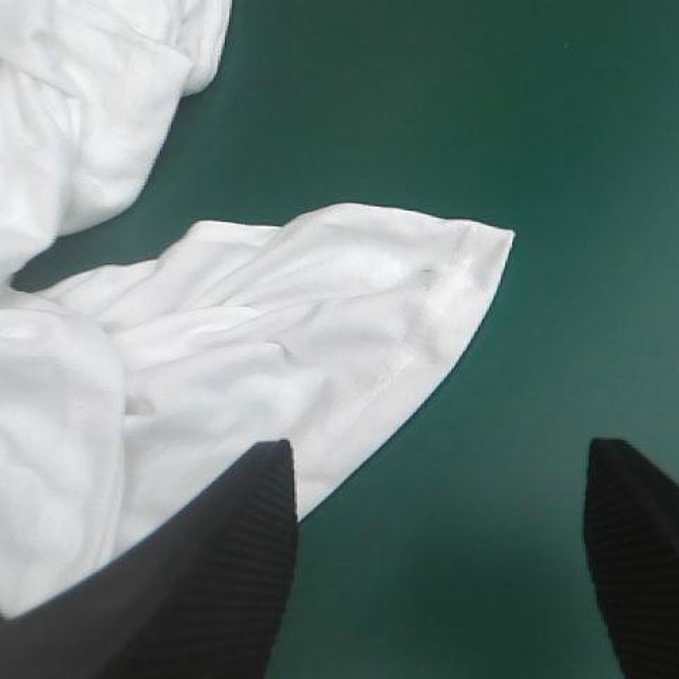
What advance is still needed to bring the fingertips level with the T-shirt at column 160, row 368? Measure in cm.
13.3 cm ahead.

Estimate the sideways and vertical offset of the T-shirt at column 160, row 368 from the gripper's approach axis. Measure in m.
It's 0.101 m to the left and 0.041 m down.

